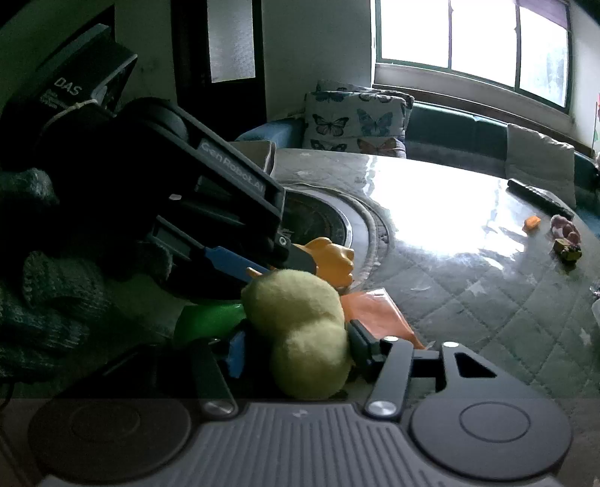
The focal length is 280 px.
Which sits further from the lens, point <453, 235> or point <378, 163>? point <378, 163>
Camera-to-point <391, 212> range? Estimated at 33.7 centimeters.
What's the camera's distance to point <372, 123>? It's 137.9 centimeters away.
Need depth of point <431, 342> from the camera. The depth is 18.1 centimeters.
